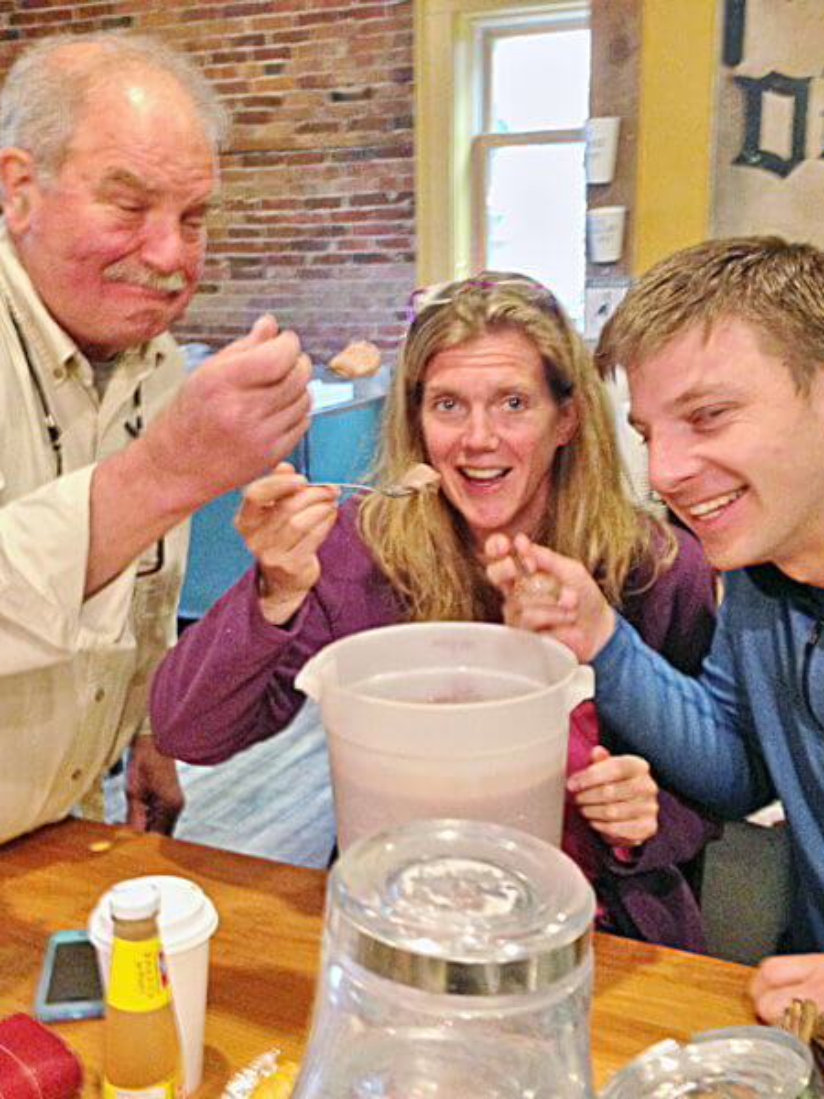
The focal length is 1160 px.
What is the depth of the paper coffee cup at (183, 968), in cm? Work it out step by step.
Opposite edges: (202, 890), (182, 1089)
Actual size across the line of sight ≈ 17.5 cm
Size in pixels = √((202 − 182)² + (1089 − 890)²) = 200 px
Distance = focal length × actual size / size in pixels = 1160 × 17.5 / 200 = 101.5 cm
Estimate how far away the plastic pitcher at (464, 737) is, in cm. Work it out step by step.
Opposite edges: (296, 687), (594, 687)
Actual size across the line of sight ≈ 27.1 cm
Size in pixels = 594 − 296 = 298 px
Distance = focal length × actual size / size in pixels = 1160 × 27.1 / 298 = 105.5 cm
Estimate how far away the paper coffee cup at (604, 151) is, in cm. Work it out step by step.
Opposite edges: (602, 117), (602, 185)
Actual size across the line of sight ≈ 19.6 cm
Size in pixels = 185 − 117 = 68 px
Distance = focal length × actual size / size in pixels = 1160 × 19.6 / 68 = 334.4 cm
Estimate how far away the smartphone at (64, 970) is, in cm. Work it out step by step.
Opposite edges: (68, 930), (68, 1022)
Actual size across the line of sight ≈ 9.2 cm
Size in pixels = 1022 − 930 = 92 px
Distance = focal length × actual size / size in pixels = 1160 × 9.2 / 92 = 116.0 cm
